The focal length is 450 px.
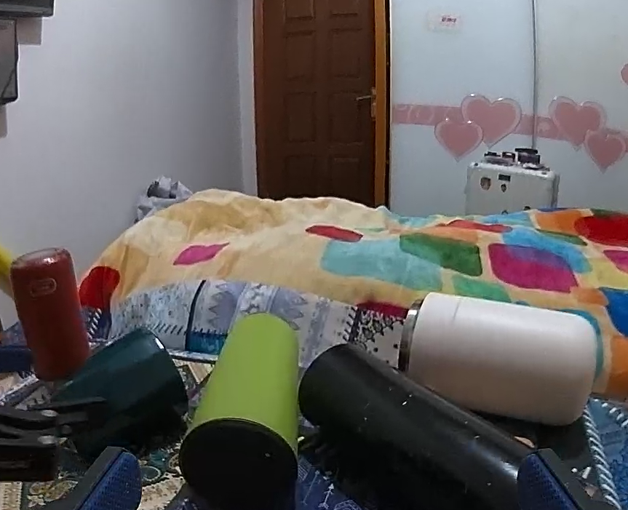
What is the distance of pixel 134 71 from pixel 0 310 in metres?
1.205

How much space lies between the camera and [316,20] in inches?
104.05

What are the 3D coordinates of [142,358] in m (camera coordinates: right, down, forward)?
(-0.116, 0.066, 0.283)

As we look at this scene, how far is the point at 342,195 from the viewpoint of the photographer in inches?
114.29

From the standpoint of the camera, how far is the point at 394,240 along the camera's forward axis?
75.5cm

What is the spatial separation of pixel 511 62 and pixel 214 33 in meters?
1.704

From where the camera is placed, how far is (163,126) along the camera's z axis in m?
2.116

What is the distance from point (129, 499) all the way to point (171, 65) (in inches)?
94.12

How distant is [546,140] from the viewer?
1.897 meters

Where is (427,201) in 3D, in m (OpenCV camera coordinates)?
(0.554, -0.272, 2.171)

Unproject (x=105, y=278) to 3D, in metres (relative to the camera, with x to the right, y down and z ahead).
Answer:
(-0.398, 0.033, 0.795)

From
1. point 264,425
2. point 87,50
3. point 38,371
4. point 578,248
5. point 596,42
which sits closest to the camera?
point 264,425

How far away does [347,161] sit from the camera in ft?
9.297

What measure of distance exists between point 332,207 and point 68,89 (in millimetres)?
1175

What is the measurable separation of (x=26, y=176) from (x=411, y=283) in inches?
54.10

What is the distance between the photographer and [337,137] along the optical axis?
2.815 m

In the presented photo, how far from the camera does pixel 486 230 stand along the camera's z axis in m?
0.871

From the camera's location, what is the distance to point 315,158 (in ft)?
9.498

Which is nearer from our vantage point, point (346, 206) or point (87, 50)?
point (346, 206)

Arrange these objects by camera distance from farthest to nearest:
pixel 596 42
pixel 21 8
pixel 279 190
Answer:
1. pixel 279 190
2. pixel 596 42
3. pixel 21 8

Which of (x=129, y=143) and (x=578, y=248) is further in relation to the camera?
(x=129, y=143)

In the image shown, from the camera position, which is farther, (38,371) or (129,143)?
(129,143)

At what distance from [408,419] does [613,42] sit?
2.288 metres
